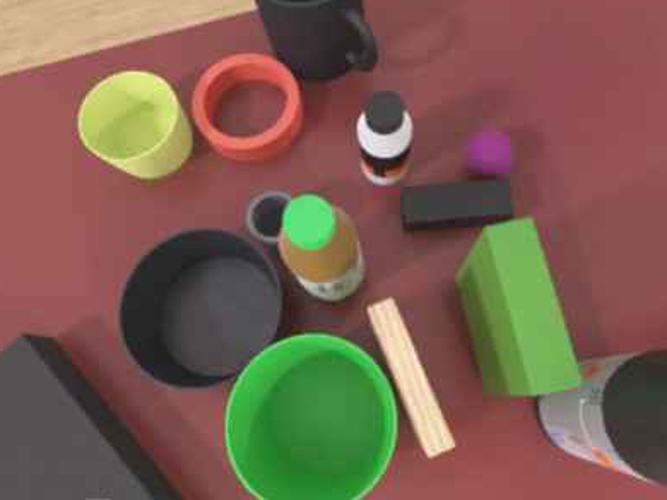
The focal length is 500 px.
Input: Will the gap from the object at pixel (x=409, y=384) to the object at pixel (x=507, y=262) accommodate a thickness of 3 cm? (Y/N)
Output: Y
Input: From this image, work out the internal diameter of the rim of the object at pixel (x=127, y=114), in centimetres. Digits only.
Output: 8
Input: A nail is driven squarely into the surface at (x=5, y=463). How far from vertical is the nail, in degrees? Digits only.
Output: 0
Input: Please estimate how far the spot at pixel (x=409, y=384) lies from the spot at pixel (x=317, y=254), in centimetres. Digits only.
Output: 10
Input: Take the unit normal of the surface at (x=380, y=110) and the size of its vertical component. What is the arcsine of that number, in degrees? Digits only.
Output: 90
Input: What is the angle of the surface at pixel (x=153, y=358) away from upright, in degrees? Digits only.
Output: 11
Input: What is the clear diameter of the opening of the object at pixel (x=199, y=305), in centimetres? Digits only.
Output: 12
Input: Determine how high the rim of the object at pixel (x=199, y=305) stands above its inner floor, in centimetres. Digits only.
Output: 5
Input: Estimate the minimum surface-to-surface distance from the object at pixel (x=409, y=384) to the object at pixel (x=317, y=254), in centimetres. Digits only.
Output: 3
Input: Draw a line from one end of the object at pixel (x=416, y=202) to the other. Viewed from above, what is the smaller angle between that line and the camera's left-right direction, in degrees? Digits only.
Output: 3
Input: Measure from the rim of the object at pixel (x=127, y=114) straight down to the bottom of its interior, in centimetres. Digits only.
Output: 5
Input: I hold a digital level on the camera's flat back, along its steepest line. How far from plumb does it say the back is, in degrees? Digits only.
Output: 73
